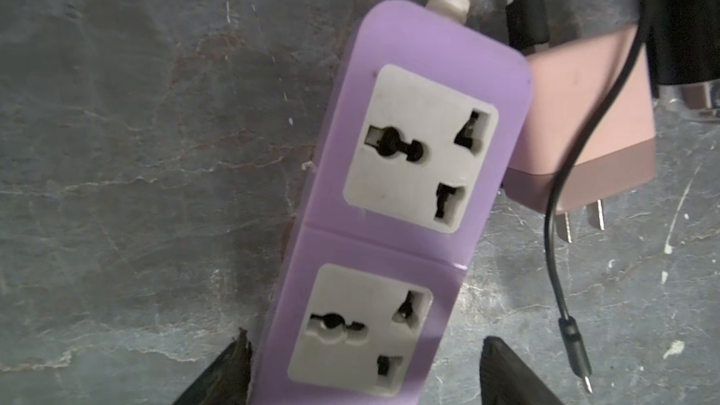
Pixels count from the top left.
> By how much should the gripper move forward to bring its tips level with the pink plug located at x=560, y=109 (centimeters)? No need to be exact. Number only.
3
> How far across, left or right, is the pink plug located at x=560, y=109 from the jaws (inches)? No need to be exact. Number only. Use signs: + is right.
+2
